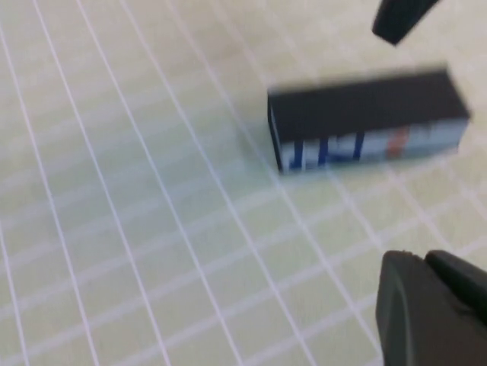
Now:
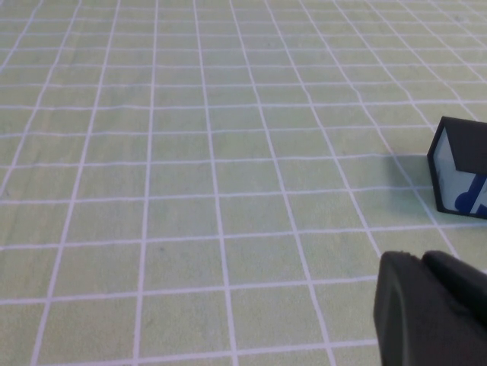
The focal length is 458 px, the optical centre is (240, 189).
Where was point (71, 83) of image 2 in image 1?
out of view
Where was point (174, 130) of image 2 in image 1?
[60, 157]
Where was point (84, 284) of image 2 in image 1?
[40, 324]
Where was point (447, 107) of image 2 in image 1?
[278, 57]
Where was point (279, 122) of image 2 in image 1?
[146, 119]
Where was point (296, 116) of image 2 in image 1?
[159, 107]
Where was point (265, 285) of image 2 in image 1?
[169, 278]
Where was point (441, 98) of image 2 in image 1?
[273, 48]
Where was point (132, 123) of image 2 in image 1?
[21, 162]
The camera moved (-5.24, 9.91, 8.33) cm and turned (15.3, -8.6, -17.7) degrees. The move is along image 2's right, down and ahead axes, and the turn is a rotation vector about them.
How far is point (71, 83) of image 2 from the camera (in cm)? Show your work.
In image 1: out of view, so can't triangulate
Depth by eye ≈ 44.0 cm
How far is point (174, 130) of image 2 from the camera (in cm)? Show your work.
In image 1: (60, 157)
Lens distortion: small
Corrected for the turn = (60, 157) rotated by (-15.3, 8.6, 17.7) degrees = (133, 236)
Parallax in y = 236 − 130 = 106 px
Pixels from centre = 236 − 189 = 47 px
Depth = (focal length × move down − pixels from centre × move ahead) ÷ parallax = (458 × 9.91 − 47 × 8.33) ÷ 106 = (4538.78 − 391.51) ÷ 106 = 4147.27 ÷ 106 = 39.1 cm
